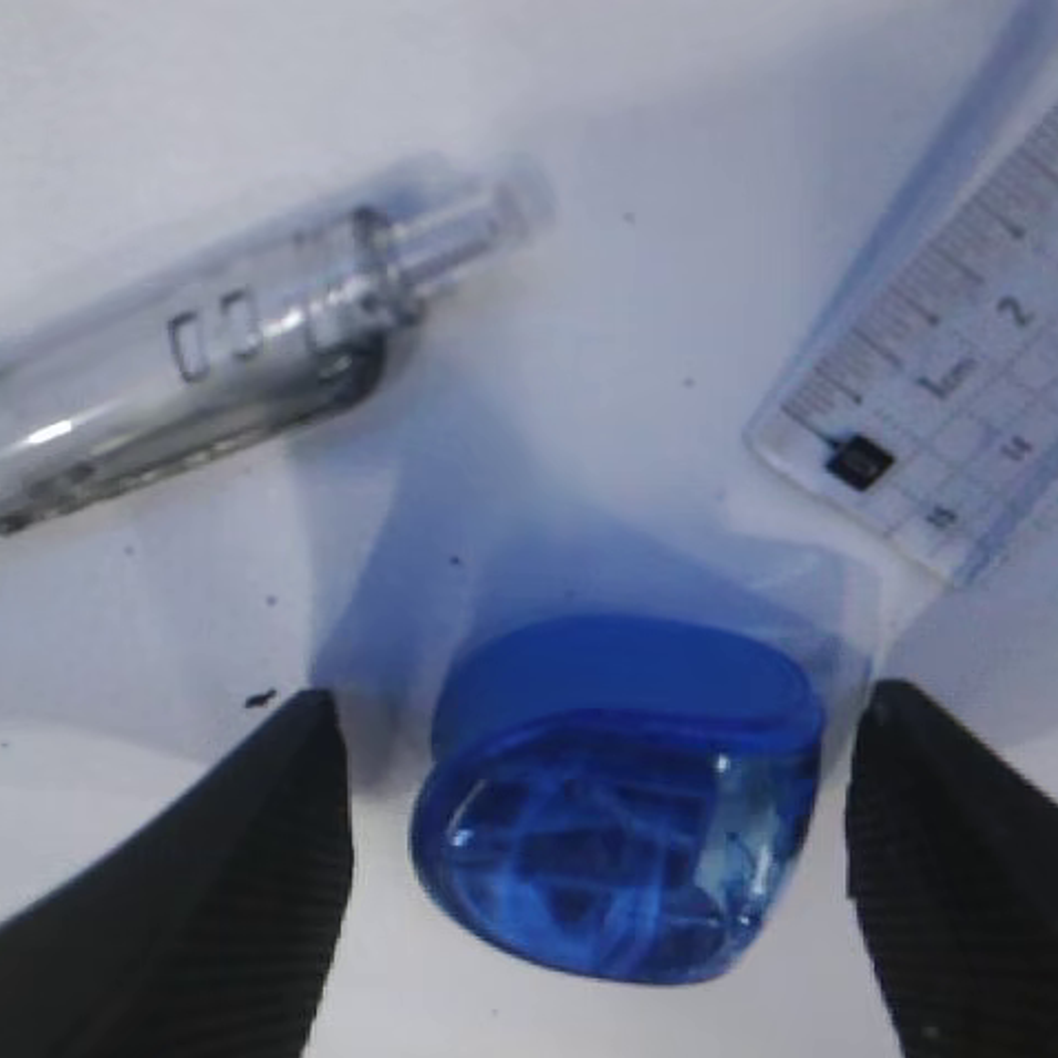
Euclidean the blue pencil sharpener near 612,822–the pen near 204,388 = 0.06 meters
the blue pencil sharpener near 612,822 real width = 0.04 meters
